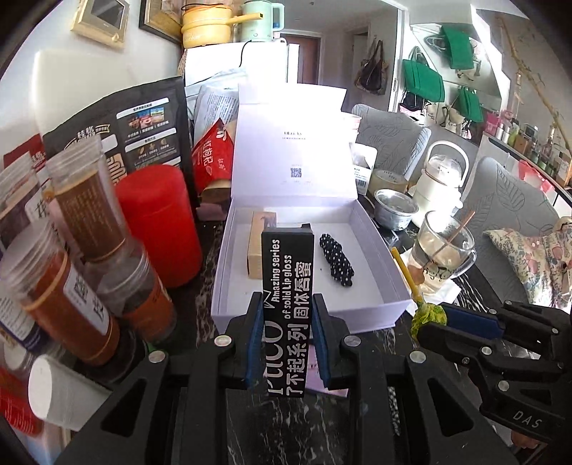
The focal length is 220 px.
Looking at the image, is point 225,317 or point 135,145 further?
point 135,145

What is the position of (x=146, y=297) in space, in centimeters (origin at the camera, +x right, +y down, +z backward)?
(-13.9, 5.6, -18.3)

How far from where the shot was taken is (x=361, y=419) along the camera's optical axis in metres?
0.043

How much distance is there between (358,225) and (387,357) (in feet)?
1.062

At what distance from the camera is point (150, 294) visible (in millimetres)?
189

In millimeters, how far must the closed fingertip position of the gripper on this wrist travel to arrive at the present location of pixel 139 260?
148

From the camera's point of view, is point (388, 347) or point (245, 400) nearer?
point (245, 400)

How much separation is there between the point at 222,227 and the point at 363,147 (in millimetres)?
369

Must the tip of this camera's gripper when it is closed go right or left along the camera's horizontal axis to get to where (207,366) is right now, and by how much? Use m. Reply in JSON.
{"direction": "left", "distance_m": 0.026}

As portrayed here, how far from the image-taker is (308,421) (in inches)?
6.55

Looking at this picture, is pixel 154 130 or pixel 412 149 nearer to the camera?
pixel 154 130

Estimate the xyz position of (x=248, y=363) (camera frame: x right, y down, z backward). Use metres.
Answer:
(-0.014, 0.045, -0.071)

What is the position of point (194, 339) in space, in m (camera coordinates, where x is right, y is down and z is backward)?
(-0.109, 0.117, -0.229)

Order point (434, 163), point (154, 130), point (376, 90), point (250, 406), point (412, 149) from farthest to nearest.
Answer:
point (376, 90), point (412, 149), point (434, 163), point (154, 130), point (250, 406)

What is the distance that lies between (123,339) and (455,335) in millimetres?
251

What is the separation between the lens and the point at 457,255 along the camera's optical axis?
217 mm

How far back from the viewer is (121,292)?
0.511ft

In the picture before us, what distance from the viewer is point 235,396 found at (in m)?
0.184

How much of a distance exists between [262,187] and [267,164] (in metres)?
0.046

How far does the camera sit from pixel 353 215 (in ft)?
1.283

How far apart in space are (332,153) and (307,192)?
3.92 inches

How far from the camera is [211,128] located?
39.6cm

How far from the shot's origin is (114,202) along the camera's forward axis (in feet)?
0.487

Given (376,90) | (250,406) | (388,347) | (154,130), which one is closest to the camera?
(250,406)

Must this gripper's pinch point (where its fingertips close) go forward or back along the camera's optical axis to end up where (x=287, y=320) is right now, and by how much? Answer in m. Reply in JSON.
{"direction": "back", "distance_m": 0.020}

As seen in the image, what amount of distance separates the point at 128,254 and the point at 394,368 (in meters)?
0.222

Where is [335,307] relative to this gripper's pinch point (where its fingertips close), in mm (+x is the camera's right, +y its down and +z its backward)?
(67, 50, -143)
